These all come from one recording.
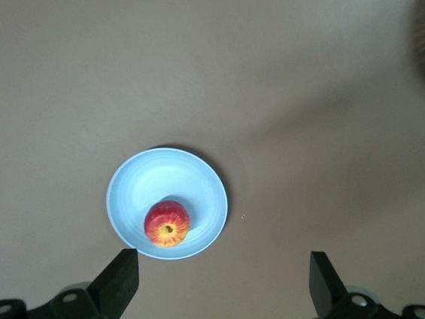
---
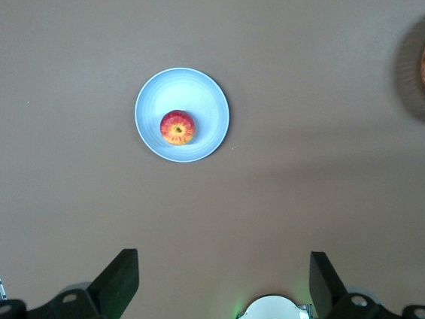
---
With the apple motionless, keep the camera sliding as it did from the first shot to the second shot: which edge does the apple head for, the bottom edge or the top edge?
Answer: the top edge
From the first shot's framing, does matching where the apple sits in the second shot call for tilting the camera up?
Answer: no
